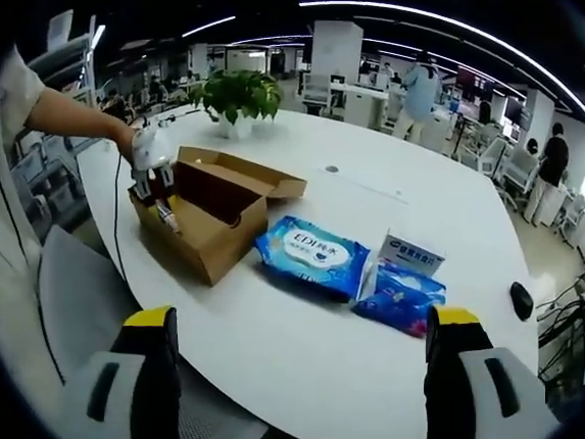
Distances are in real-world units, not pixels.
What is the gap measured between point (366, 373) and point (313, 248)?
21.0cm

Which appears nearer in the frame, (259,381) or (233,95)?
(259,381)

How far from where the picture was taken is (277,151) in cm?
72.6

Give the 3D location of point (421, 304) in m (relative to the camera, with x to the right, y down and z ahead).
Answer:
(0.178, 0.121, 0.245)

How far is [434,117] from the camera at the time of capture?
2.141 metres

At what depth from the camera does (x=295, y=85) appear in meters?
4.897

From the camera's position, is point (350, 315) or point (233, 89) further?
point (233, 89)

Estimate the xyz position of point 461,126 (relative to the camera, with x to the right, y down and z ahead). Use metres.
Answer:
(2.456, -1.359, 2.189)

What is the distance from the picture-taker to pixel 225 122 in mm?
771

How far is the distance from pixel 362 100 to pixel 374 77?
2.666m

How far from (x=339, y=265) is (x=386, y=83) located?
5.582 meters

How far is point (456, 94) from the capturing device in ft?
11.575

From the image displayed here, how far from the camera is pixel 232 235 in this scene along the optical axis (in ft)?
1.049

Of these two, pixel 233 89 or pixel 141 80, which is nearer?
pixel 233 89

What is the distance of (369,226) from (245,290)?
0.948 ft

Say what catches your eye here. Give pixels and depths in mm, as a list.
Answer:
- box (212, 220): 442 mm
- blue wipes pack (313, 255): 326 mm
- white round table (310, 333): 275 mm
- potted plant (237, 99): 685 mm

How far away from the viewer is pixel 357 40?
3.963 metres

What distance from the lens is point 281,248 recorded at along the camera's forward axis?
34.1 cm
